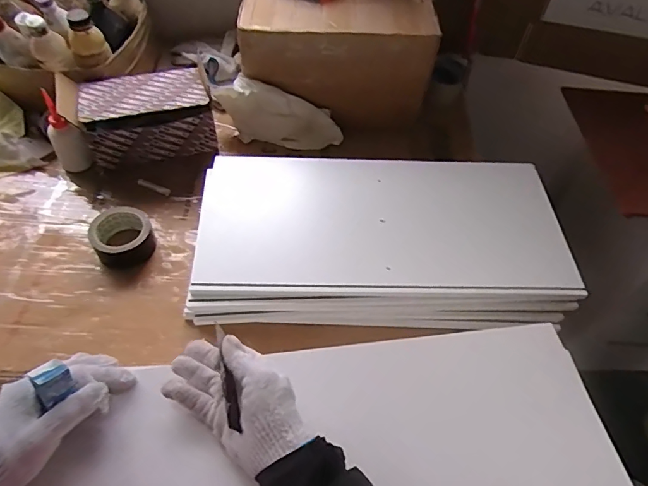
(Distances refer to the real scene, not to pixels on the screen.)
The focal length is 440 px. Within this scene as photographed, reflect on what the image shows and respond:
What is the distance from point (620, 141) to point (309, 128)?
723mm

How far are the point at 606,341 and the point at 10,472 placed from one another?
4.319 feet

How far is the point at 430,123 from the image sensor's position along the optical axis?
1007 mm

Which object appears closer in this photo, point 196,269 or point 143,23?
point 196,269

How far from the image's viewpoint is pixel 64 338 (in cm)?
63.3

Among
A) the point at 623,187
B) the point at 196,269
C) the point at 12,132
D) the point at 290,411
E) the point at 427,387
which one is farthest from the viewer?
the point at 623,187

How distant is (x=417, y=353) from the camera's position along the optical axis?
49.9 centimetres

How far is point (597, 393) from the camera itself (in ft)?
4.417

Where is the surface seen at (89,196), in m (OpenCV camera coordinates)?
(-0.420, -0.083, 0.787)

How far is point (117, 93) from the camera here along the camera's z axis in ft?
2.396

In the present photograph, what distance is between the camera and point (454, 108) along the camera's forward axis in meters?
1.006

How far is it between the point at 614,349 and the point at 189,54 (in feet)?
4.384

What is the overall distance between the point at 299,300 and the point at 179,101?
1.283 ft

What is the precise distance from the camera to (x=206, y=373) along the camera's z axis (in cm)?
43.4

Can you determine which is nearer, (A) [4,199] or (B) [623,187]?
(A) [4,199]

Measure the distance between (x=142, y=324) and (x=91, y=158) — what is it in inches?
12.54

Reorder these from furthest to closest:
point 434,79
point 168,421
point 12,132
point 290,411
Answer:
point 434,79, point 12,132, point 168,421, point 290,411

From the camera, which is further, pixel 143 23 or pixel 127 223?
pixel 143 23

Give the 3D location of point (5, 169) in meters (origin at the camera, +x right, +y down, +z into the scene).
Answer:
(-0.528, -0.122, 0.727)

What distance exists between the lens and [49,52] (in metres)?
0.664

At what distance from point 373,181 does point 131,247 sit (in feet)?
1.338

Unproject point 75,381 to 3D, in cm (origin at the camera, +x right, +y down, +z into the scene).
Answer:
(-21.4, 11.9, 37.8)

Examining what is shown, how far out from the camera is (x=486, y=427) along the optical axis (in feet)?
1.559
